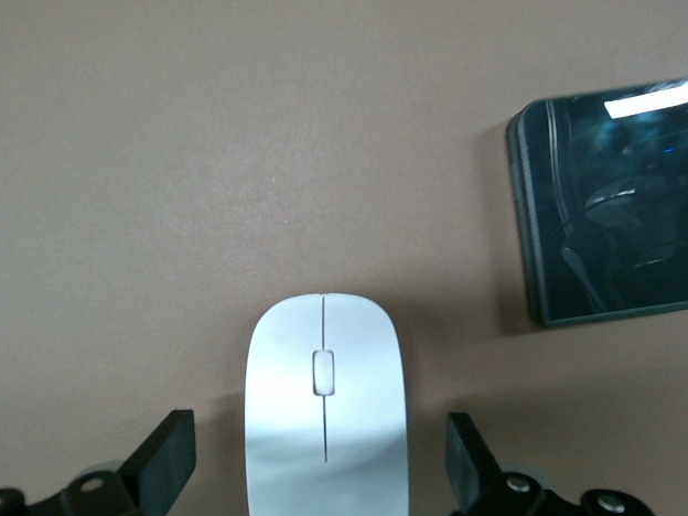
* **camera-to-mouse distance:** 6 inches
* **the surface at (x=641, y=77) range from camera:** 7 inches
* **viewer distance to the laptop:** not in frame
* **the surface at (x=266, y=57) distance from lens:** 7 inches
